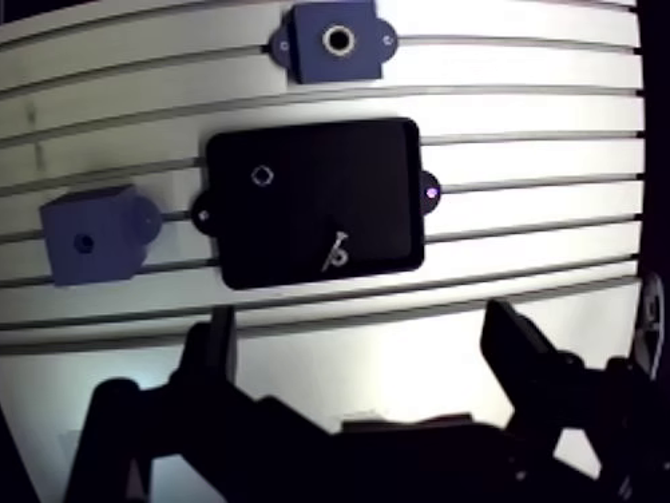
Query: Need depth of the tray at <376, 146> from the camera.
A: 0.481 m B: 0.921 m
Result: A: 0.481 m
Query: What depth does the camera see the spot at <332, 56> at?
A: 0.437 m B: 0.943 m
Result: A: 0.437 m
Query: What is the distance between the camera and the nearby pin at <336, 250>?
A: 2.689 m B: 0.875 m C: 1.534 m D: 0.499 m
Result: D: 0.499 m
